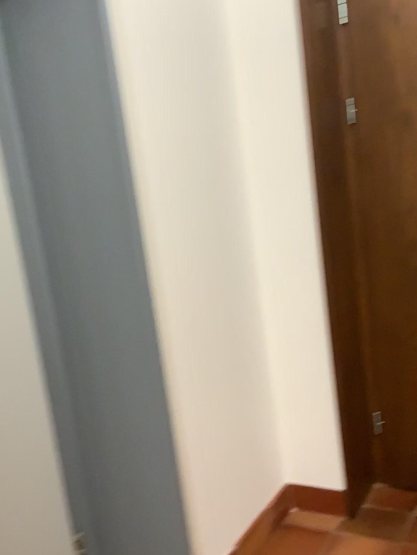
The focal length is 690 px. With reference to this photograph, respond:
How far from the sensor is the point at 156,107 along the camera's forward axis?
1991 millimetres

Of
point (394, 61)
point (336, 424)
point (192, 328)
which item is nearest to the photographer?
point (192, 328)

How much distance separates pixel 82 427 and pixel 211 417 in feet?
1.40

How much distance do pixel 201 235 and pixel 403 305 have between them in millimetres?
915

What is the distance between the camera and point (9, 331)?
2.00 metres

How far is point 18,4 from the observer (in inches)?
77.5

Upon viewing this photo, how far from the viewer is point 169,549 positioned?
220 centimetres

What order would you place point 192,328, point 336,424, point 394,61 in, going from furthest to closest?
point 336,424, point 394,61, point 192,328

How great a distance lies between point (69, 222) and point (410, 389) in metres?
1.49

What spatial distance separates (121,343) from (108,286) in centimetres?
18

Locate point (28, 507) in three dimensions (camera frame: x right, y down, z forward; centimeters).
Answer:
(-55, 70, 206)

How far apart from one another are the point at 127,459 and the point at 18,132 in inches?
42.7

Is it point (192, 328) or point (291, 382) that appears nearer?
point (192, 328)

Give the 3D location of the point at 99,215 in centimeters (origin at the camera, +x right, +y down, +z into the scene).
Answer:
(-32, -18, 201)

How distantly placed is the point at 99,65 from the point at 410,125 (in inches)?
46.1

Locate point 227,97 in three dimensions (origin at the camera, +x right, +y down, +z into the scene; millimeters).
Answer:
(64, -618, 2349)

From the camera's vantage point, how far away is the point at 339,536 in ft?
8.25

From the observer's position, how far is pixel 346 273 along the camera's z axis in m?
2.61

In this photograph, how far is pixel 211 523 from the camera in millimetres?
2260

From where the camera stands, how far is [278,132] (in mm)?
2438

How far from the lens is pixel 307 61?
233 centimetres

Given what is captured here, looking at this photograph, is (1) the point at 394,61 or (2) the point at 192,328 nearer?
(2) the point at 192,328
